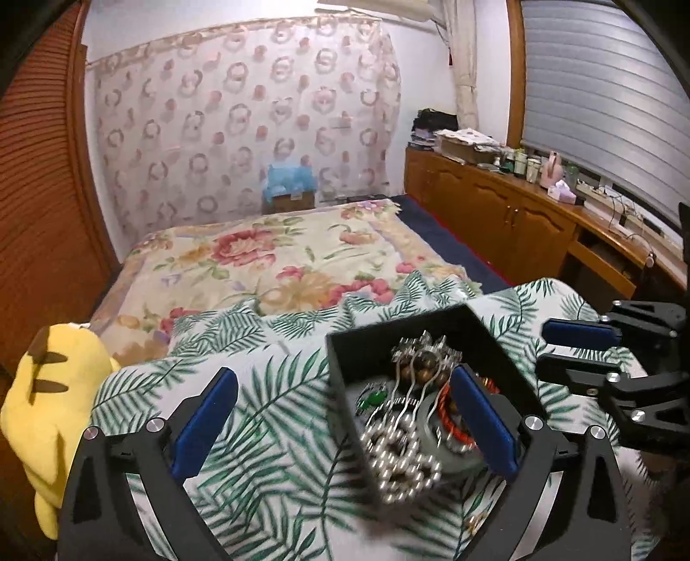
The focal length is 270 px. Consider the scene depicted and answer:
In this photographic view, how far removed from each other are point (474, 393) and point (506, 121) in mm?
2078

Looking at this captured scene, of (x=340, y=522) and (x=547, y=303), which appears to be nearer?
(x=340, y=522)

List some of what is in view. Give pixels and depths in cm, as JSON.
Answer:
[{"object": "pearls", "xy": [401, 466], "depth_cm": 14.1}, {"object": "black jewelry box", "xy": [436, 332], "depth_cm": 21.8}]

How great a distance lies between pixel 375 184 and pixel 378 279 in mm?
1464

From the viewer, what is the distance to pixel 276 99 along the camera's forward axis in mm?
1429

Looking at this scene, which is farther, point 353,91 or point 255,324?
point 353,91

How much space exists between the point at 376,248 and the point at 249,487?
0.908 metres

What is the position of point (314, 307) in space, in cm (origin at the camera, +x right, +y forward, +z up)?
(-8.1, 70.6, -3.7)

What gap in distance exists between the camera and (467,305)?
21.3cm

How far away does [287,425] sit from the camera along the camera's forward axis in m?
0.189

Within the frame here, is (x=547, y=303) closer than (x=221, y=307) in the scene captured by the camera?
Yes

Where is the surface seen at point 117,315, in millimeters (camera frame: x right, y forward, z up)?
(-673, 573, -65)

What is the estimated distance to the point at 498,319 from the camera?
27.4cm

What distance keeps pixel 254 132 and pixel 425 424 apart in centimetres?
193.9

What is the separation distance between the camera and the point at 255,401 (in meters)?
0.203

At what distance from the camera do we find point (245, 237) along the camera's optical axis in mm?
1050

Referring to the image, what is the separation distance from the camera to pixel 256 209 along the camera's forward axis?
6.062 feet

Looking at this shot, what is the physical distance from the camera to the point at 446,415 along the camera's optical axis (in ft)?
0.563
